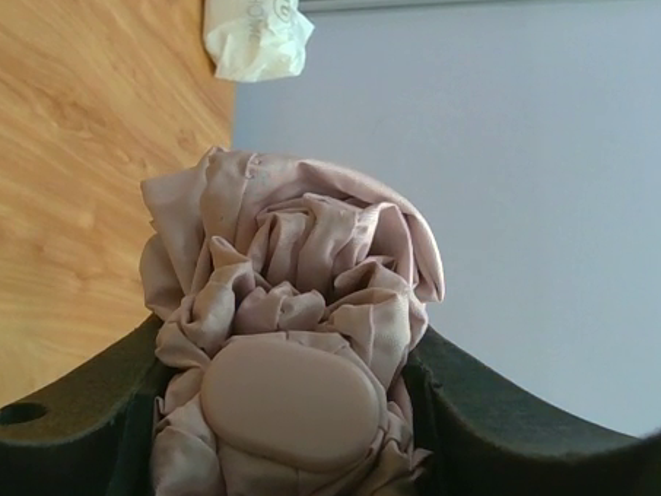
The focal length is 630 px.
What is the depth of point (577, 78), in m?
0.855
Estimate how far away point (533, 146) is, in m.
0.844
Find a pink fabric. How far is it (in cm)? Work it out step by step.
Pixel: (289, 256)
Edge pixels: (157, 351), (406, 353)
Apparent size = √((406 - 157)² + (353 - 351)²) = 249 px
Physical size ≈ 3.8 cm
Distance = focal length × physical size / apparent size = 630 × 3.8 / 249 = 9.6 cm
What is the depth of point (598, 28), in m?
0.864
